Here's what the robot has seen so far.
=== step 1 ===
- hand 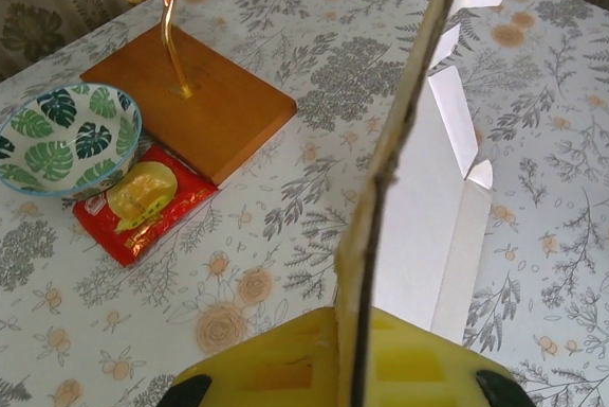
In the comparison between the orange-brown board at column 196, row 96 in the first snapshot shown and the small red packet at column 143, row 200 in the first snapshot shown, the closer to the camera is the small red packet.
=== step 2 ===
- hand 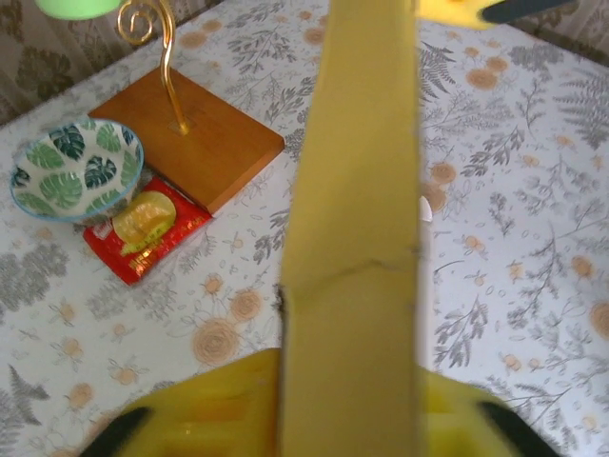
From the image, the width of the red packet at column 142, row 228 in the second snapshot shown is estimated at 2.5 inches.
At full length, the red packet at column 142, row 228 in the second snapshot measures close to 3.8 inches.
